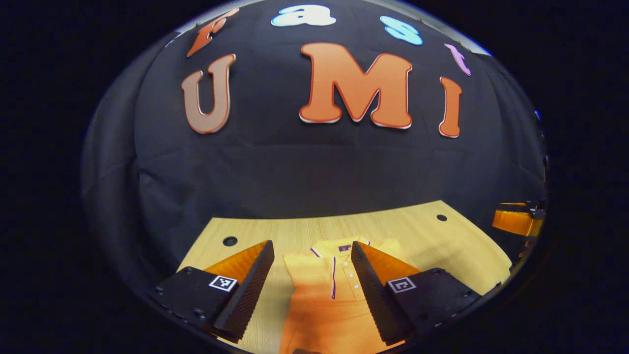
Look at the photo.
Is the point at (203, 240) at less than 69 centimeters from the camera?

yes

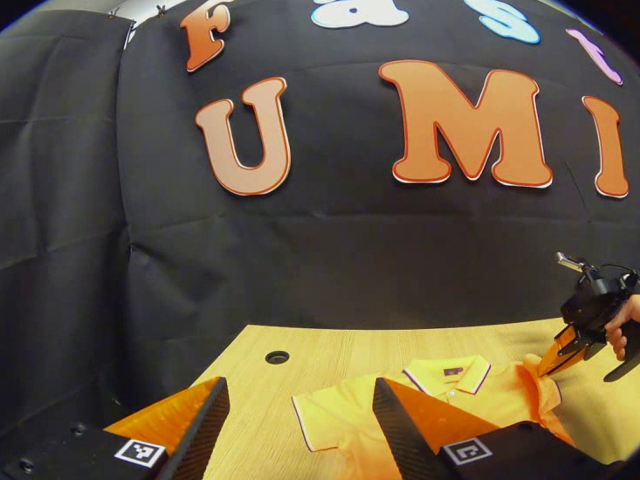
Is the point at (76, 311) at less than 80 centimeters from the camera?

yes

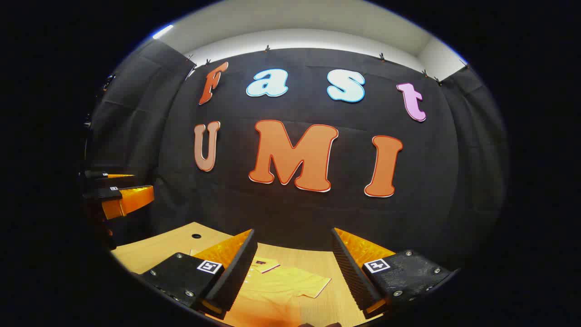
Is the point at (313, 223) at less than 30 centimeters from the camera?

no

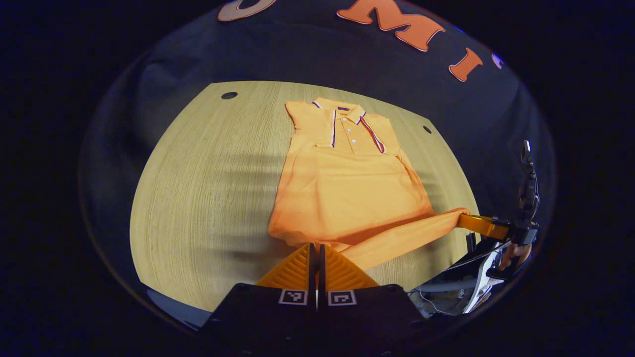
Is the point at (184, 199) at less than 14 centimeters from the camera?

no

